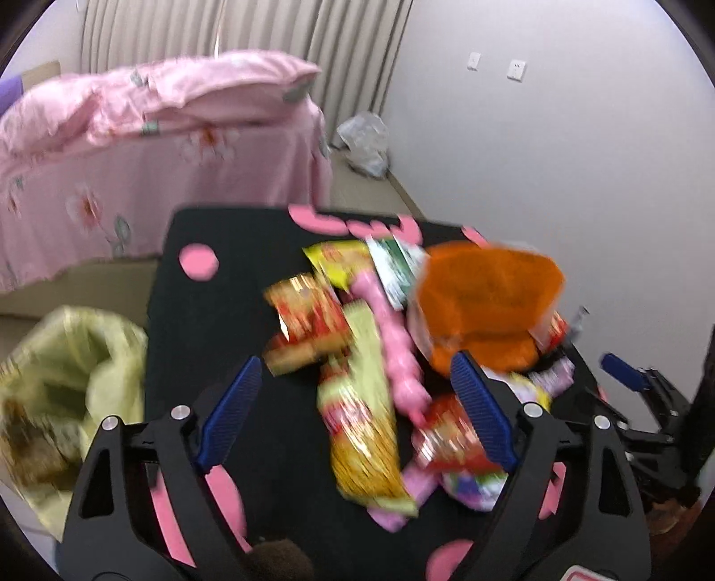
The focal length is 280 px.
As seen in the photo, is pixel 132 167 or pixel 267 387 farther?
pixel 132 167

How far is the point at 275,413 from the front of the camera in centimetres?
16.6

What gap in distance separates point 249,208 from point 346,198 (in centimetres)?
121.0

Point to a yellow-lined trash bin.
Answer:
(57, 389)

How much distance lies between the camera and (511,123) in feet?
2.55

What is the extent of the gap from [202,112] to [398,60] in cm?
199.5

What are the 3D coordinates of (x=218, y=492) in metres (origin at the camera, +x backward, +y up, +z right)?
(-0.113, -0.123, -0.080)

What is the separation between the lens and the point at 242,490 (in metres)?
0.12

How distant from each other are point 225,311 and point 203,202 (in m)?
0.32

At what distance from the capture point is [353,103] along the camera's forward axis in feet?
6.06

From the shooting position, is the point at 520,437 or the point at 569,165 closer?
the point at 520,437

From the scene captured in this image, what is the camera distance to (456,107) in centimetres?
107.0

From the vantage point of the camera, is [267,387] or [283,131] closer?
[267,387]

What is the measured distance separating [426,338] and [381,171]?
5.792ft

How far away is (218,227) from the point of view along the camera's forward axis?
28.9 cm

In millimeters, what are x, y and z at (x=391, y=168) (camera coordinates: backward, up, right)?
(-1786, 815, 262)

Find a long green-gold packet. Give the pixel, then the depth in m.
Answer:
[362, 425], 0.148 m

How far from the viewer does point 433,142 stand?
1.30m

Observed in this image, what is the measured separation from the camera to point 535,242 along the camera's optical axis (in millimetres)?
766
